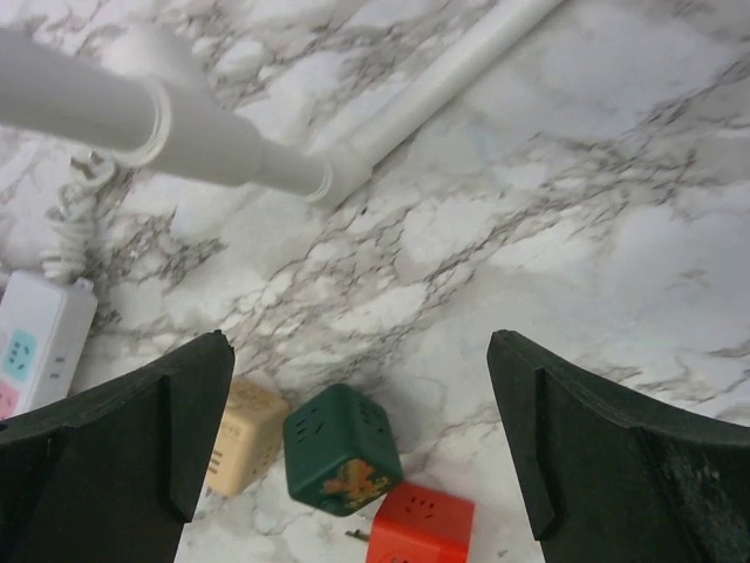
[request] Is the gap between the fingertips and the red cube smaller than 10 centimetres?
[reply] No.
[request] How far forward of the tool tip is the dark green cube plug at 340,445, along the tool axis? [cm]
[reply] 1.9 centimetres.
[request] quick check: the dark green cube plug at 340,445 left or right of the tool tip
[reply] Left.
[request] In which lateral direction, left or right, does the beige cube plug at 249,440 sit relative to the gripper?
[reply] Left.
[request] How far to go forward till I'm level with the beige cube plug at 249,440? [cm]
[reply] 3.4 centimetres.
